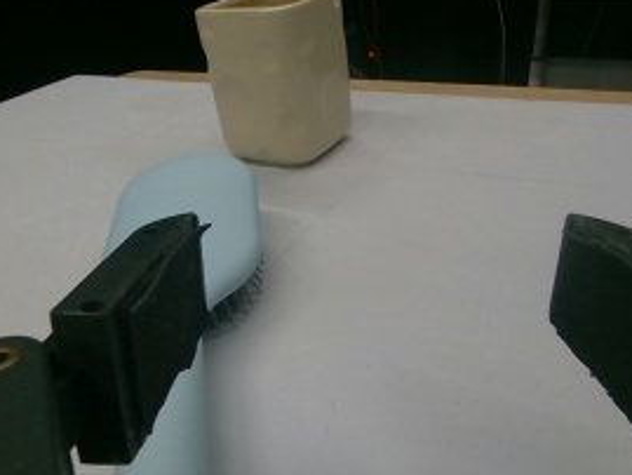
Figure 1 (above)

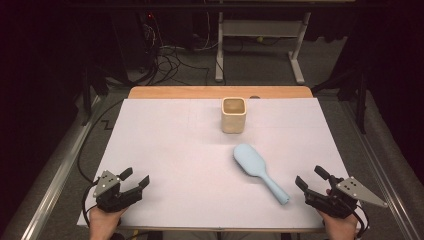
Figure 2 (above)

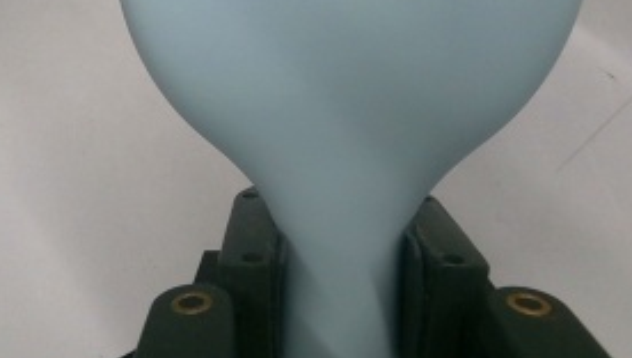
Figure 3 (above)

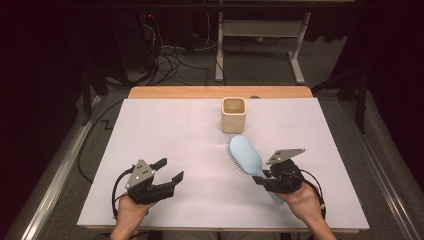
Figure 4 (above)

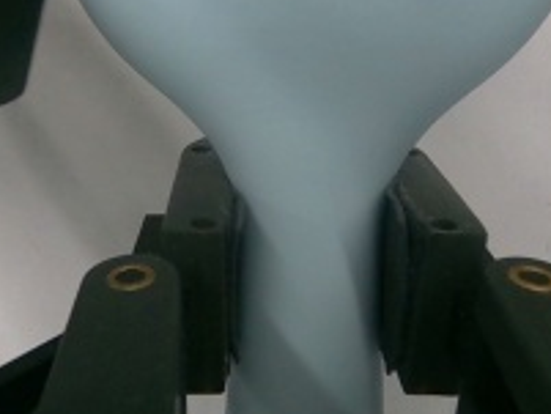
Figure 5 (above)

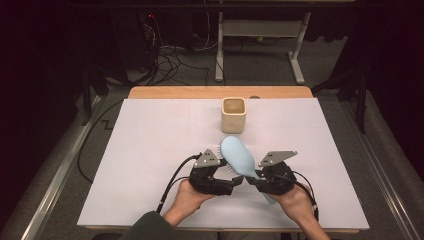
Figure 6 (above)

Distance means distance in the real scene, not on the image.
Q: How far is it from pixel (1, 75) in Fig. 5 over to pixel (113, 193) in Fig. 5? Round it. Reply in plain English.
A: A straight line from pixel (1, 75) in Fig. 5 to pixel (113, 193) in Fig. 5 would be 0.11 m long.
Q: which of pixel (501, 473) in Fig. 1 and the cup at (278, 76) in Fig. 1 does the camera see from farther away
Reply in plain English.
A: Between pixel (501, 473) in Fig. 1 and the cup at (278, 76) in Fig. 1, the object deeper in the scene is the cup at (278, 76) in Fig. 1.
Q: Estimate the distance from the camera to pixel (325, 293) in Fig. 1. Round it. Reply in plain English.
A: From the look of it, pixel (325, 293) in Fig. 1 is 0.24 m from the camera.
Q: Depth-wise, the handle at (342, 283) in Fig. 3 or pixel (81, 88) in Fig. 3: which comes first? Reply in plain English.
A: Between pixel (81, 88) in Fig. 3 and the handle at (342, 283) in Fig. 3, the nearer to the camera turns out to be the handle at (342, 283) in Fig. 3.
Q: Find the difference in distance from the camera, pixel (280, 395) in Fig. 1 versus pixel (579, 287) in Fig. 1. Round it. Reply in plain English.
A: How much farther pixel (280, 395) in Fig. 1 is than pixel (579, 287) in Fig. 1 from the camera: 0.10 m.
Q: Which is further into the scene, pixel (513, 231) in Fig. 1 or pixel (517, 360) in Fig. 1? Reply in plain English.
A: Ranking pixel (513, 231) in Fig. 1 and pixel (517, 360) in Fig. 1 by depth, the farther comes out as pixel (513, 231) in Fig. 1.
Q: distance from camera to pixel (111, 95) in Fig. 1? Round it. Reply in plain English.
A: The distance from the camera to pixel (111, 95) in Fig. 1 comes out to 0.59 m.
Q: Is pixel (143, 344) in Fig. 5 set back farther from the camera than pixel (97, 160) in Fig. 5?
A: no
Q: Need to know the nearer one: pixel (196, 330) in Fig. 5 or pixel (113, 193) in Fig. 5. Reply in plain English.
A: Between pixel (196, 330) in Fig. 5 and pixel (113, 193) in Fig. 5, the one closer to the camera is pixel (196, 330) in Fig. 5.
